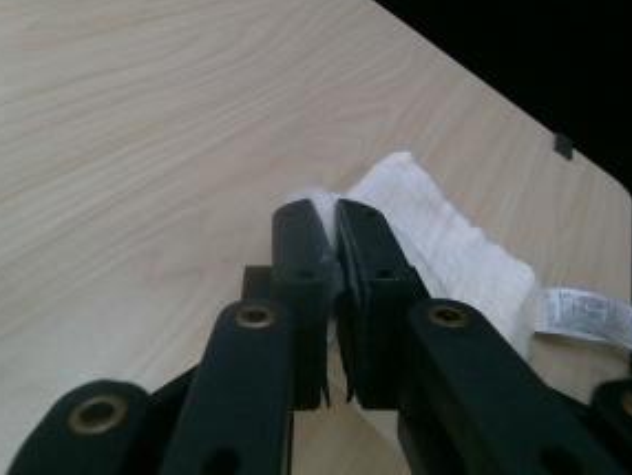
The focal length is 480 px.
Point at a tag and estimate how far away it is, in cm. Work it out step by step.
Pixel: (588, 317)
Opposite edges: (589, 339), (598, 295)
Apparent span = √((598 − 589)² + (339 − 295)²) = 45 px
Real span ≈ 3.0 cm
Distance from the camera = focal length × real span ÷ apparent span = 480 × 3.0 ÷ 45 = 32.0 cm
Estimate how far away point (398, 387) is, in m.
0.078
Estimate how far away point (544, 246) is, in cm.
36.1
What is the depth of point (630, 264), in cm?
40.1
